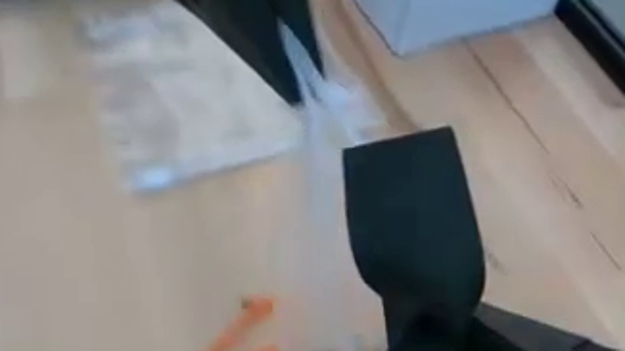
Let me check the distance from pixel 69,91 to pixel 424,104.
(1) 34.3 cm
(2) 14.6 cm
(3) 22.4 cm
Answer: (3) 22.4 cm
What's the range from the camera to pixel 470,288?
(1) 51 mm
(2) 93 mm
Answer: (2) 93 mm
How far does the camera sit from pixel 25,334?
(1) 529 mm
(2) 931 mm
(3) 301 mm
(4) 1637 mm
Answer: (3) 301 mm
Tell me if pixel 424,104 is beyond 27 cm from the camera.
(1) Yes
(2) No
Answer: (1) Yes
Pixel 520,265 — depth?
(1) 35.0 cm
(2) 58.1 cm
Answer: (1) 35.0 cm
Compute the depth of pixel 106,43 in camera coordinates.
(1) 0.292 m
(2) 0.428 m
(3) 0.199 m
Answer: (2) 0.428 m
